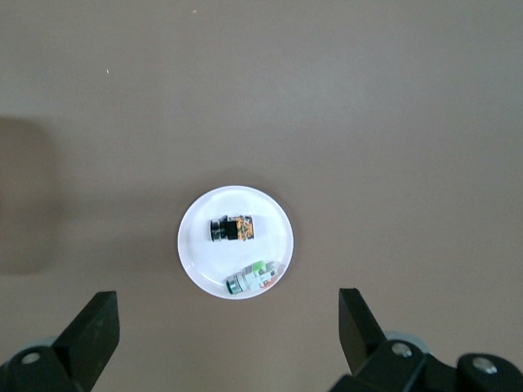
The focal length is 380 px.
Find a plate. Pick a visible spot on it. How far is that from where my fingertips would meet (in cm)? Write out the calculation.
Where the fingertips would meet: pixel (228, 297), depth ~ 16.4 cm
Plate: pixel (210, 261), depth ~ 61.7 cm
Ahead = object depth - fingertip depth = 61.7 - 16.4 = 45.3 cm
Right of the fingertips ~ -5.9 cm
Down from the fingertips ~ 10.6 cm
Distance = sqrt(ahead**2 + right**2 + down**2) = sqrt(45.3**2 + (-5.9)**2 + 10.6**2) = 46.9 cm
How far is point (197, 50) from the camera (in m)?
0.596
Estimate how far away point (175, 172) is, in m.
0.610
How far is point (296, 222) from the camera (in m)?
0.618
